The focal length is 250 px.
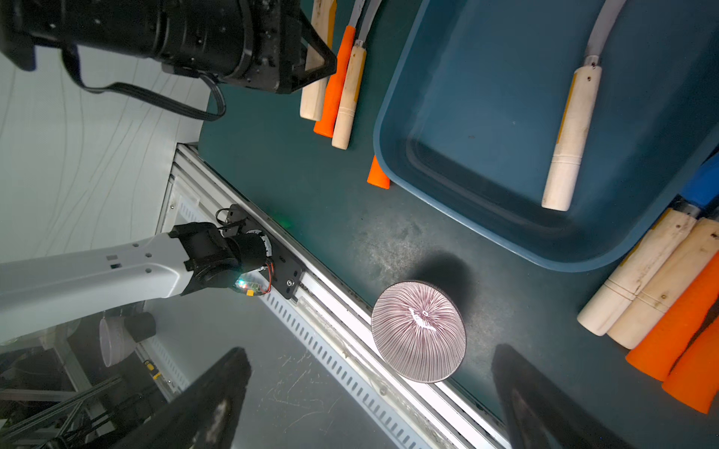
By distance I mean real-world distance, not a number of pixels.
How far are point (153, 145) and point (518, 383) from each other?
676 mm

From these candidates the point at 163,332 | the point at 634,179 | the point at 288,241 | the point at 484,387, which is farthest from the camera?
the point at 163,332

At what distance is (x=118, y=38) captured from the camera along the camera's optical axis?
0.127 m

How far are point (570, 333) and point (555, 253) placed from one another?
10.5 cm

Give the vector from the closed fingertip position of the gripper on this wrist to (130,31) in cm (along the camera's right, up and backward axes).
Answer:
(-11.9, 14.0, -3.3)

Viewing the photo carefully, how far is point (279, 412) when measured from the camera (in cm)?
48.2

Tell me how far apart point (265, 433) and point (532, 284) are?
21.84 inches

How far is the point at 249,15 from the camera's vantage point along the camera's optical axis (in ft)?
0.514

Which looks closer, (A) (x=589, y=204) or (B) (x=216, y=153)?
(A) (x=589, y=204)

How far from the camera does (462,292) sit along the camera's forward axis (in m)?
0.320

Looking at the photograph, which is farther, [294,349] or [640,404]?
[294,349]

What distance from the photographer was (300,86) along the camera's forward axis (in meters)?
0.195

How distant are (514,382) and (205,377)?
10.1 cm

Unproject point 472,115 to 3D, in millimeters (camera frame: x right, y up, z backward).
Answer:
(126, 114, -292)

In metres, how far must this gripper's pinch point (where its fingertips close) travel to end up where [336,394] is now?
0.393

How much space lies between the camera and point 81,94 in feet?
1.309

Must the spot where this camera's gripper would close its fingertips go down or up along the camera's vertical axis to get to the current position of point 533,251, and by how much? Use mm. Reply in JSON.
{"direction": "up", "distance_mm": 25}

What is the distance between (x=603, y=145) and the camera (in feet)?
0.799

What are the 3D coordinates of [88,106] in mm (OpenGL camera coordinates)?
(-451, 175, -413)

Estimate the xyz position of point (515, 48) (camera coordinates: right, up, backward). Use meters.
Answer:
(0.162, 0.172, -0.269)

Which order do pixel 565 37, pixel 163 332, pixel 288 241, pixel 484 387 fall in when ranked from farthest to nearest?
pixel 163 332 → pixel 288 241 → pixel 484 387 → pixel 565 37

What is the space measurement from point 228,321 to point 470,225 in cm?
52.2

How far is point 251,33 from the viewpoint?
0.526 feet

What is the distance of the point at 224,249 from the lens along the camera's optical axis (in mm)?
350

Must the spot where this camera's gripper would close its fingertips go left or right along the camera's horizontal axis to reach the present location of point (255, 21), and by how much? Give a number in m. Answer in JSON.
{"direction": "left", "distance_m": 0.070}
